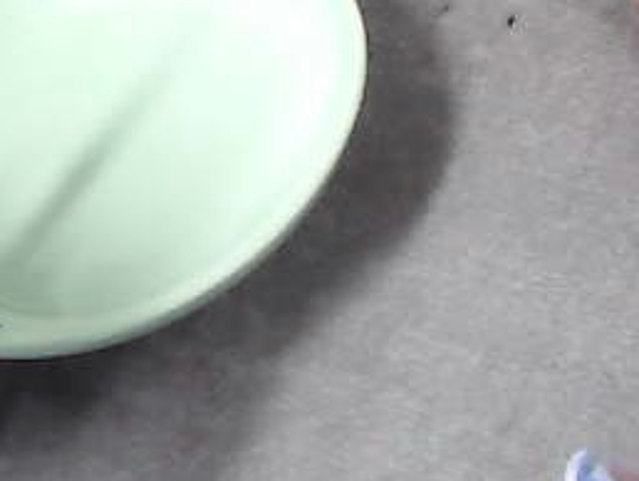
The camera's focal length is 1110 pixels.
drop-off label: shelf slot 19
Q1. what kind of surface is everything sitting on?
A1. a plain grey surface

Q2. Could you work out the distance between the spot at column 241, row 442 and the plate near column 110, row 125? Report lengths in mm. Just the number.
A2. 144

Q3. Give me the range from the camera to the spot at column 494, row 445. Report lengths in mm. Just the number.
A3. 349

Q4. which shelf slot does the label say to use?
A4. the label says shelf slot 19.

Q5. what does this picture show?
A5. a pale green, rounded dish is partly in view at the upper left on a plain grey surface, with a bit of something bluish at the bottom right corner.

